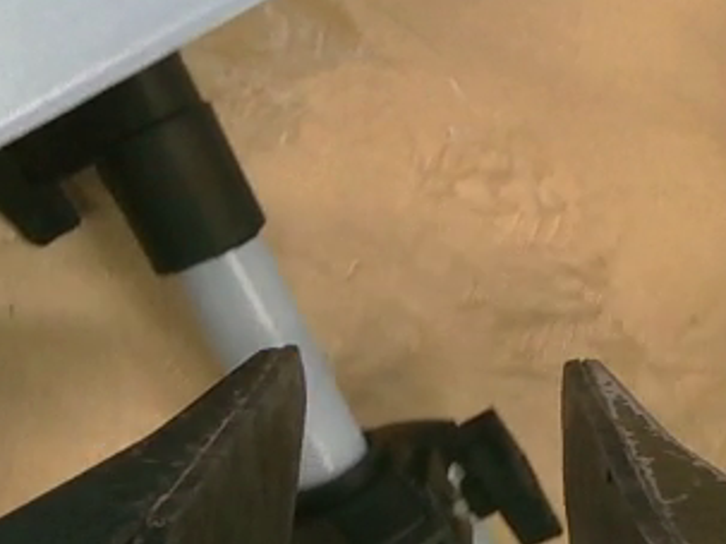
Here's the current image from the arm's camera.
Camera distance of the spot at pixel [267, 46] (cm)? 25.2 centimeters
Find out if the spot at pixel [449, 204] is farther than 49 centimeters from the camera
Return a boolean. false
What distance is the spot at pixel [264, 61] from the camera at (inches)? 9.9 inches
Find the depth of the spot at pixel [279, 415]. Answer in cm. 12.9 centimeters
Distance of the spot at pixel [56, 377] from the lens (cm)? 22.5 centimeters
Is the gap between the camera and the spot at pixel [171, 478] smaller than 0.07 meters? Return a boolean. false
